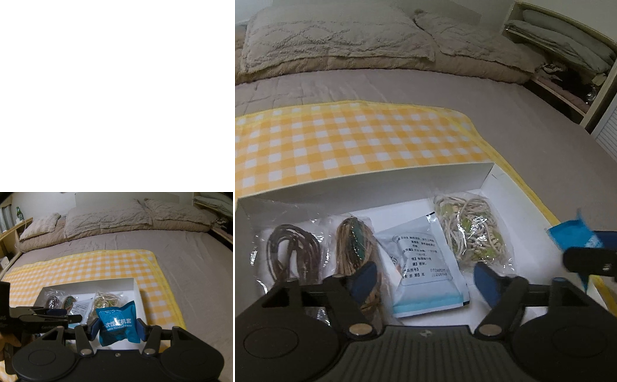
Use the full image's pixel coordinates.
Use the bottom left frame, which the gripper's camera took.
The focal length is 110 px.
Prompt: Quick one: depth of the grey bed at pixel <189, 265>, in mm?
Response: roughly 411 mm

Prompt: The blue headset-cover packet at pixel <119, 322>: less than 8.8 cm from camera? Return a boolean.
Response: false

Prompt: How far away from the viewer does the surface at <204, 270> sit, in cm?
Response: roughly 38.0 cm

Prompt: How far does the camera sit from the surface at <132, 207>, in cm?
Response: roughly 68.1 cm

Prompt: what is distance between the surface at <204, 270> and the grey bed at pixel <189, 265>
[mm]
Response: roughly 81 mm

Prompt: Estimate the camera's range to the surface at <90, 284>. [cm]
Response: roughly 31.4 cm

